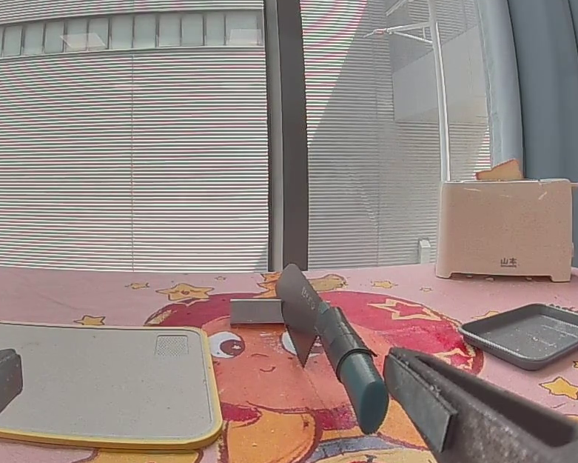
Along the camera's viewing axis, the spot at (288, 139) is 93 cm out.
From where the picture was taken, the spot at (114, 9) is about 88 cm away.
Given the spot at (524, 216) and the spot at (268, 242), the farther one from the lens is the spot at (268, 242).
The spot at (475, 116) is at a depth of 113 cm.
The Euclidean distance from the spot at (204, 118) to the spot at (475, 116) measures 81 cm.
